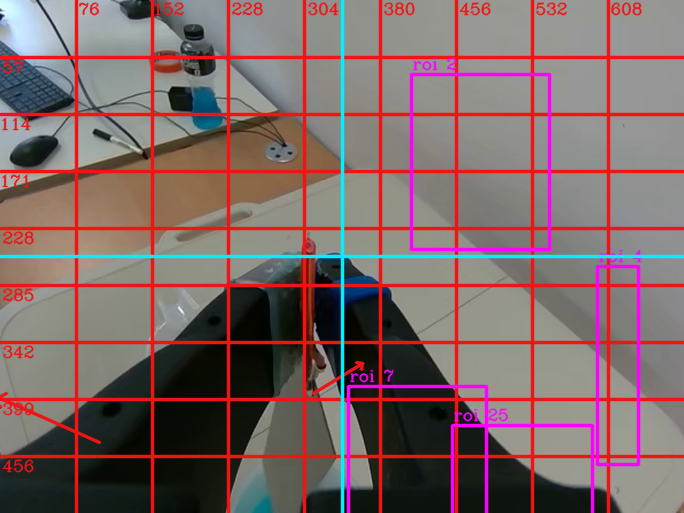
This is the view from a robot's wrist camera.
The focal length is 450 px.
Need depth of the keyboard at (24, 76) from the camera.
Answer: Seen from the camera, the keyboard at (24, 76) lies at a depth of 110.4 centimetres.
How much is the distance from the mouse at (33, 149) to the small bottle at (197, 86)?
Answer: Going straight from the mouse at (33, 149) to the small bottle at (197, 86) covers 35.7 centimetres.
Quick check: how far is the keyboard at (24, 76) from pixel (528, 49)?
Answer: The straight-line distance between the keyboard at (24, 76) and pixel (528, 49) is 115.6 centimetres.
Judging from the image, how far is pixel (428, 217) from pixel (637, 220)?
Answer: distance from pixel (428, 217) to pixel (637, 220) is roughly 26.1 centimetres
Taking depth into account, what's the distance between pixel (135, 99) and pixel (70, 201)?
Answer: The segment joining pixel (135, 99) and pixel (70, 201) has a length of 35.3 centimetres.
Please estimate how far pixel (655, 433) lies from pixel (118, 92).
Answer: The Euclidean distance from pixel (655, 433) to pixel (118, 92) measures 125.0 centimetres.
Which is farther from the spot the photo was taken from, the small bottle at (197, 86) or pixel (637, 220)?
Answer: Between pixel (637, 220) and the small bottle at (197, 86), the one that lies farther from the camera is the small bottle at (197, 86).
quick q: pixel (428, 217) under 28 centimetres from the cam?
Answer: no
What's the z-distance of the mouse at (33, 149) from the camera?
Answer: From where the picture was taken, the mouse at (33, 149) is about 92.6 centimetres away.
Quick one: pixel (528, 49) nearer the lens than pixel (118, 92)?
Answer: yes
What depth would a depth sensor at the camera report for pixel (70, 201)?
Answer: From the lens, pixel (70, 201) is about 88.3 centimetres away.
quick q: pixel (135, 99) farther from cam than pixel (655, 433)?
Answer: yes
